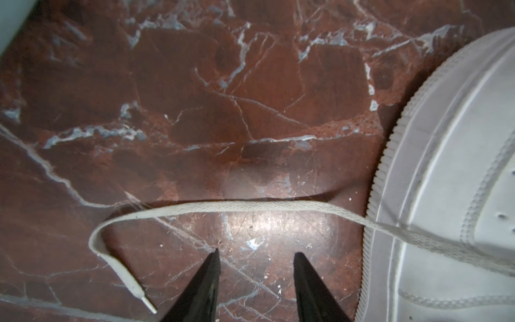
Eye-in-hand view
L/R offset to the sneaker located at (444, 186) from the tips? right: 4 inches
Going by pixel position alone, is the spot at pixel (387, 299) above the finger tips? no
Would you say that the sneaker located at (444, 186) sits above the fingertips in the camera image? yes
